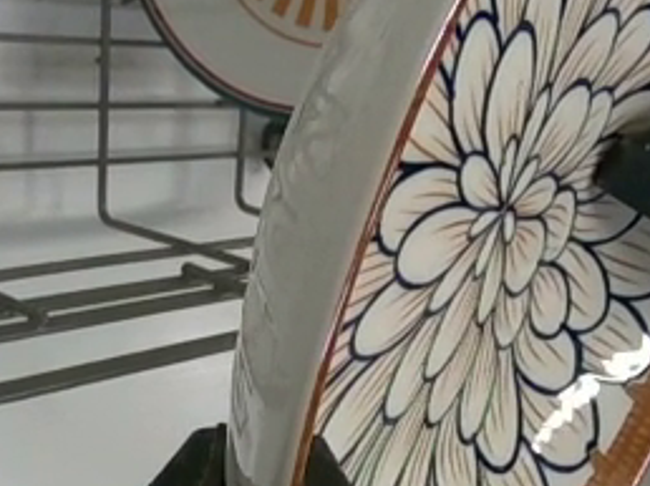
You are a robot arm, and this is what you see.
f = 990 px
What's the distance from my viewpoint to the spot at column 585, row 434?
A) 45 cm B) 14 cm C) 25 cm
Answer:
C
What's the distance from my viewpoint to the spot at column 197, row 454?
A) 60 cm B) 27 cm C) 13 cm D) 132 cm
Answer:
C
What's the distance from my viewpoint to the spot at column 122, row 44?
A) 105 cm B) 48 cm
Answer:
B
What's the distance from my viewpoint to the spot at column 512, row 338?
A) 23 cm B) 14 cm
Answer:
A
